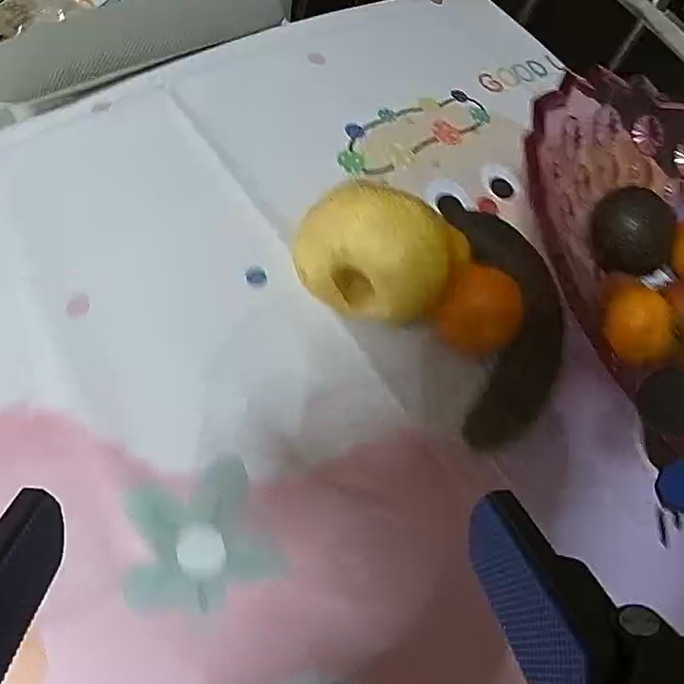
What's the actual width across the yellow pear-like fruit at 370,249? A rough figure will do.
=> Roughly 68mm.
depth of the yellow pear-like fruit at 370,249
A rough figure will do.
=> Roughly 239mm.
